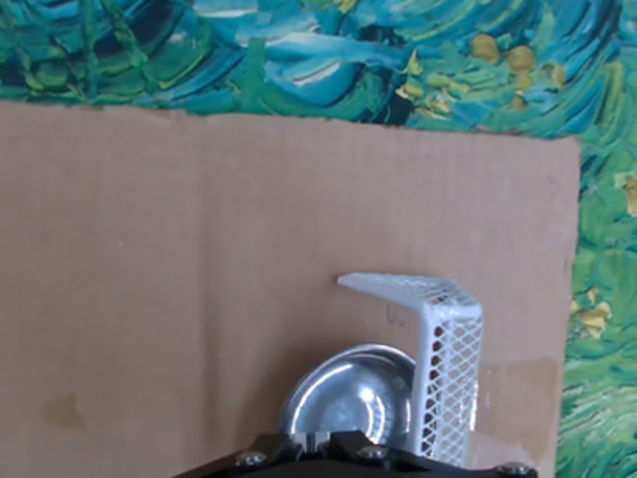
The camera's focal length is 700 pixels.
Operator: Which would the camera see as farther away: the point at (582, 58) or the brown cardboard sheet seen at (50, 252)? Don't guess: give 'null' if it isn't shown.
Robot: The point at (582, 58)
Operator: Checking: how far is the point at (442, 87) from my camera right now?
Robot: 30.6 centimeters
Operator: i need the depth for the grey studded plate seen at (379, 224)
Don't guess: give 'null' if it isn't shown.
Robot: null
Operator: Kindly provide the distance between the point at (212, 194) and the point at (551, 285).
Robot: 17.8 centimeters
